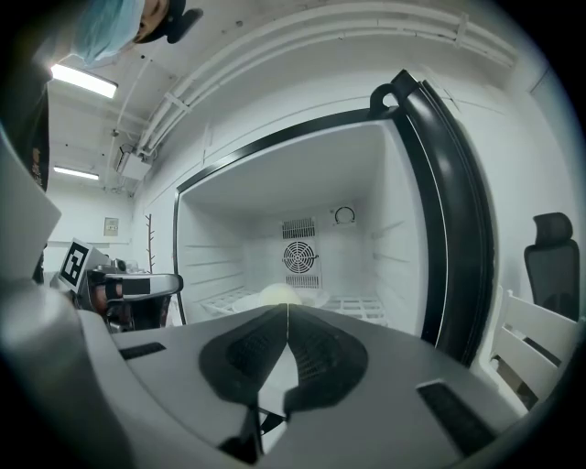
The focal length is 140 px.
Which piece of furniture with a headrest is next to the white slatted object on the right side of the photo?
A dark office chair is next to the white slatted object.

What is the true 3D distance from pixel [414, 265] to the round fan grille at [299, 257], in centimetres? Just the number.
25.9

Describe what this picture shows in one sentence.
A gripper with black fingertips points into an open, white-lined cabinet with a fan vent on its back wall, in a white room with a masked person at the top left.

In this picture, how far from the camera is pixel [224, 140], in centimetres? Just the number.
117.6

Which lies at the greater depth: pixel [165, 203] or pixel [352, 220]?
pixel [165, 203]

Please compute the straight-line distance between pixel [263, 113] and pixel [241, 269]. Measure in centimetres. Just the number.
136.8

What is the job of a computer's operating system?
It manages the computer's hardware and lets other programs run on it.

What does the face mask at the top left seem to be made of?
Thin blue fabric

